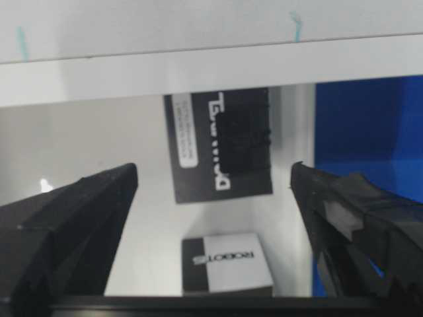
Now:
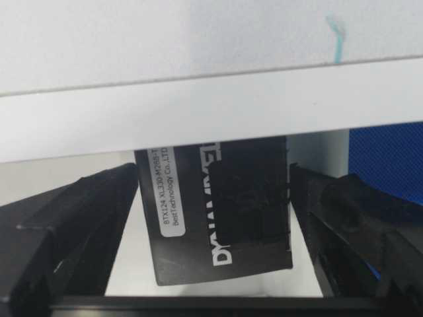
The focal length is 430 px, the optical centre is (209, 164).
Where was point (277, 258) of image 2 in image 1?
[262, 185]
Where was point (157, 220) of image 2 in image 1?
[178, 155]
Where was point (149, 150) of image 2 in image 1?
[173, 103]
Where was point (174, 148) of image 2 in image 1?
[191, 102]
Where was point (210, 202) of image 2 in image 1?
[215, 142]
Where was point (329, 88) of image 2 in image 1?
[291, 56]
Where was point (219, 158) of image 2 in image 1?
[222, 110]
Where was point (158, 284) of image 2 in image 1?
[177, 202]
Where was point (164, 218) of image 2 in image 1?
[183, 153]
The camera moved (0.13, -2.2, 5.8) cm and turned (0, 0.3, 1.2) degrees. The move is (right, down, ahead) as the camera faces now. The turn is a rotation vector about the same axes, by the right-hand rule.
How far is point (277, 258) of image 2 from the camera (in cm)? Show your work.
In image 1: (262, 185)
Lens distortion: small
Corrected for the turn = (262, 185) rotated by (0, -0.3, -1.2) degrees = (260, 184)
Shift in y = 184 − 258 = -74 px
Pixels from centre = 184 − 164 = 20 px
Depth = (focal length × move down − pixels from centre × move ahead) ÷ shift = (430 × (-2.2) − 20 × 5.8) ÷ (-74) = (-946 − 116) ÷ (-74) = -1062 ÷ (-74) = 14.4 cm
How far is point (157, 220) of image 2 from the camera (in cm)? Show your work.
In image 1: (178, 155)
Lens distortion: small
Corrected for the turn = (178, 155) rotated by (0, -0.3, -1.2) degrees = (176, 156)
Shift in y = 156 − 220 = -64 px
Pixels from centre = 156 − 164 = -8 px
Depth = (focal length × move down − pixels from centre × move ahead) ÷ shift = (430 × (-2.2) − (-8) × 5.8) ÷ (-64) = (-946 − (-46.4)) ÷ (-64) = -899.6 ÷ (-64) = 14.1 cm
